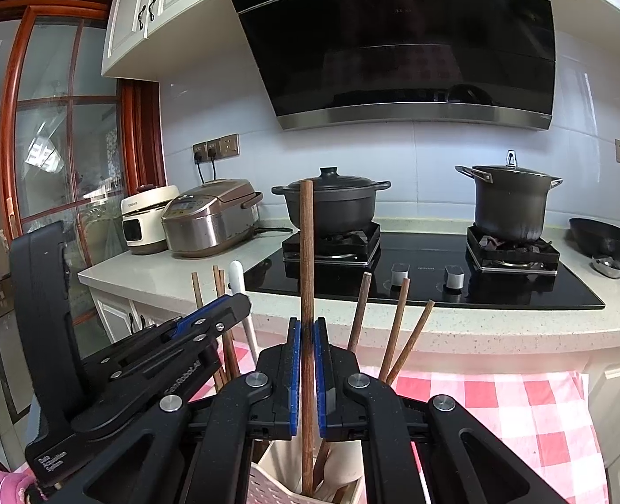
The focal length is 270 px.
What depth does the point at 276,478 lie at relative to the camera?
153mm

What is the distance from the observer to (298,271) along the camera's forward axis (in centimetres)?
60.3

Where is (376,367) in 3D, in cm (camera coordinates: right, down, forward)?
(11.1, 19.2, 41.6)

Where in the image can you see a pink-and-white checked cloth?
(526, 419)

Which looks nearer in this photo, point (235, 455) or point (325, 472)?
point (235, 455)

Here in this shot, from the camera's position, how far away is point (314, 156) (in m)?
0.935

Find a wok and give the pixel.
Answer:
(605, 236)

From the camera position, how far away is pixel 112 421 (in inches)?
2.64

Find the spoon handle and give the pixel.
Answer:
(237,278)

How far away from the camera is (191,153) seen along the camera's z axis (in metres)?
1.122

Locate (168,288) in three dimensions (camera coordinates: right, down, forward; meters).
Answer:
(-0.339, 0.086, 0.588)

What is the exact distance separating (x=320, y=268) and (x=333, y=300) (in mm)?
152

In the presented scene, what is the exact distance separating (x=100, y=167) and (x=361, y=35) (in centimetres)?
124.5

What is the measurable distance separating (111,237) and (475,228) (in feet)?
5.346

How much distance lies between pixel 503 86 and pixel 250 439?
34.71 inches

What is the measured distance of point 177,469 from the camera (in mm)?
46

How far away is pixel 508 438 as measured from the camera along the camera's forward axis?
8.71 inches

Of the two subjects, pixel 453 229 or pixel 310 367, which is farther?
pixel 453 229

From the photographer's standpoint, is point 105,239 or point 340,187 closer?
point 340,187

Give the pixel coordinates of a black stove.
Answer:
[419, 286]

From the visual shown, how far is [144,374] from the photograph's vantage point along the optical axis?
0.309ft
